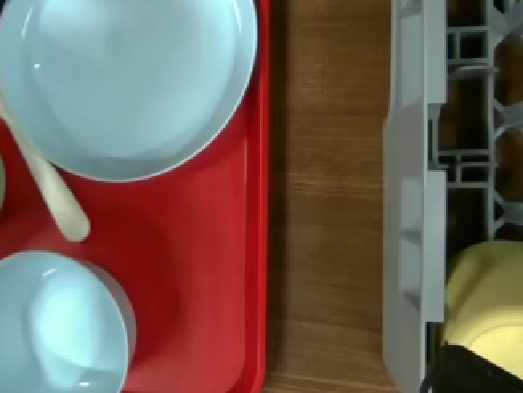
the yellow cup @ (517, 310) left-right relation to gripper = Right.
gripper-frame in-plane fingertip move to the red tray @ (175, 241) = Left by 1.4 cm, down by 11.6 cm.
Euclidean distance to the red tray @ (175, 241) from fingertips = 26.3 cm.
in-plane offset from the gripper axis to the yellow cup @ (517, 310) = Right by 13.1 cm, down by 6.4 cm.
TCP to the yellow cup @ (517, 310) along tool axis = 9.7 cm.
